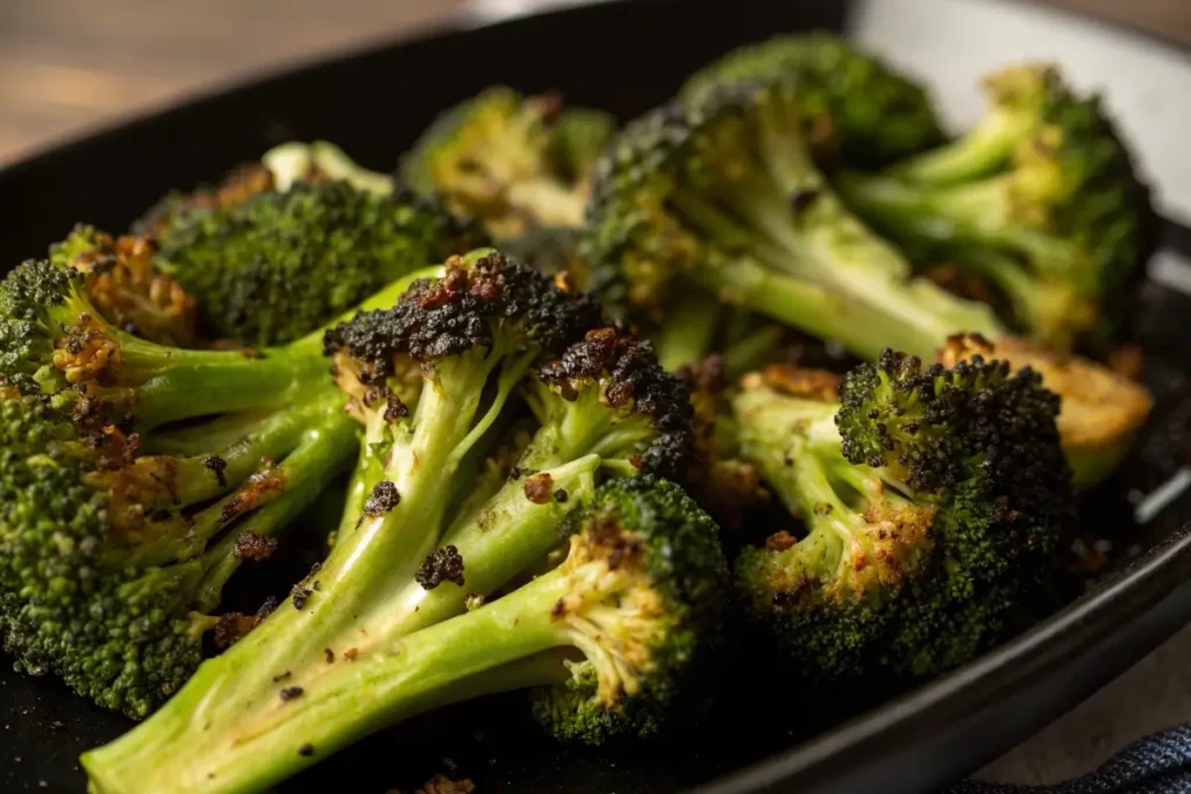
[INFO] the broccoli crown @ (x=907, y=513) width (real) (millimeters): 40
[INFO] nearer to lens (the broccoli stem @ (x=229, y=370) / the roasted broccoli @ (x=775, y=240)): broccoli stem
[INFO] estimated depth of the broccoli crown @ (x=907, y=513) (millimeters): 197
